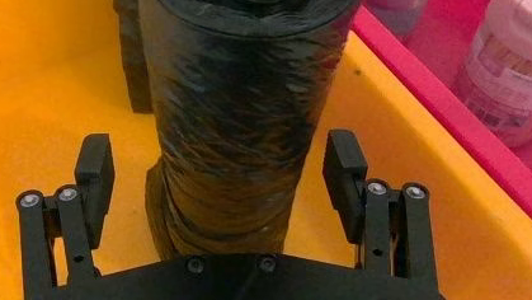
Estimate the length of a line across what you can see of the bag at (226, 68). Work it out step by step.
Actual size ≈ 3.9 cm
Endpoints: (148, 71), (337, 64)
Apparent size = √((337 - 148)² + (71 - 64)²) = 189 px
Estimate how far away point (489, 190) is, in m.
0.162
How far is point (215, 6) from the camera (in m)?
0.084
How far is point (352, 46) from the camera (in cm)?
20.6
